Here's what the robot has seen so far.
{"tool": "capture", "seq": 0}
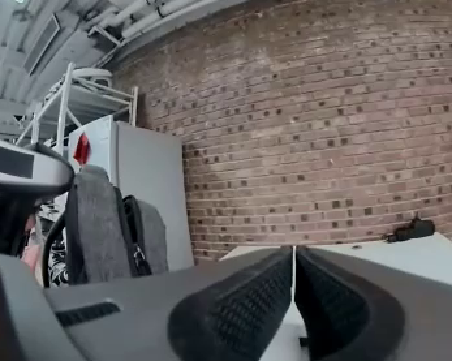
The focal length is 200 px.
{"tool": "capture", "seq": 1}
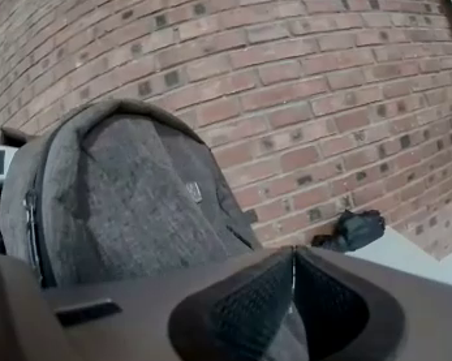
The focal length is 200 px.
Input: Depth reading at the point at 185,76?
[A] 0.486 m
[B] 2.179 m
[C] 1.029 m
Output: A
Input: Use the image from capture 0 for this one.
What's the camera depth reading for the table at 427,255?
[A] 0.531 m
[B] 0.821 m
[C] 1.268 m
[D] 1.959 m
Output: A
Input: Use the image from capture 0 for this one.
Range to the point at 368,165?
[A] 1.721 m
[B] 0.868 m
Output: B
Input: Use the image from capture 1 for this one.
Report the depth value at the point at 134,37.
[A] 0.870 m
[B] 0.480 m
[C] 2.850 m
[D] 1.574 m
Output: B
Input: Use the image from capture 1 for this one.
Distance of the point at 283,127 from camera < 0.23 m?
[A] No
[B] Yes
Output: A
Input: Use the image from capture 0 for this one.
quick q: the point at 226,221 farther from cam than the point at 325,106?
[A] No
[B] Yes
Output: B
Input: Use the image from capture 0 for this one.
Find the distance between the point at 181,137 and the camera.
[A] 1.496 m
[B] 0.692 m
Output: A
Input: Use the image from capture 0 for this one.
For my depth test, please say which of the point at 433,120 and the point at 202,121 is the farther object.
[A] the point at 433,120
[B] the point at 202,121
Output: B
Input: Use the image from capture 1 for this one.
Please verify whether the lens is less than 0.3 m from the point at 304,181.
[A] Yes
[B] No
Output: B
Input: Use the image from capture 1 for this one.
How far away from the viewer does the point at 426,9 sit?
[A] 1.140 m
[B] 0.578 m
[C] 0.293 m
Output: C
